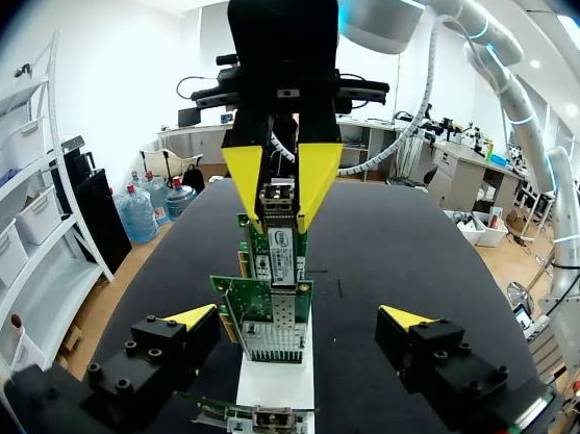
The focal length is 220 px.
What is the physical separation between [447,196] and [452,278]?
5.512 ft

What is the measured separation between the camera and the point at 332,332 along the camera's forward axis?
24.2 cm

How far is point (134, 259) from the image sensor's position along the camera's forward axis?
53.90 inches

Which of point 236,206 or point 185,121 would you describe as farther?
point 185,121

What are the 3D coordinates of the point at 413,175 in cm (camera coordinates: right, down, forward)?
(136.0, -47.7, 211.6)

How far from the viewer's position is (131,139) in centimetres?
179.4

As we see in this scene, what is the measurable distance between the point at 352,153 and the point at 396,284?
8.659ft

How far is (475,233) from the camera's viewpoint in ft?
4.550

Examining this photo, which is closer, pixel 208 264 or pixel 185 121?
pixel 208 264

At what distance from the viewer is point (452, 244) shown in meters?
0.388

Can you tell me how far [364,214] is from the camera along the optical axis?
487 mm

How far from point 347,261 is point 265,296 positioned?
0.807 feet

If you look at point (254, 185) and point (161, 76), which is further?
point (161, 76)

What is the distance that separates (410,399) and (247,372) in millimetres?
188

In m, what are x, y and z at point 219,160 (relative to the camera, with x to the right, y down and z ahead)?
(-1.052, -0.842, 3.072)

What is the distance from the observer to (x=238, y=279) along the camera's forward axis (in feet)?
0.429

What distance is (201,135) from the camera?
2869 millimetres

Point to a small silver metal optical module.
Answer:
(278, 195)
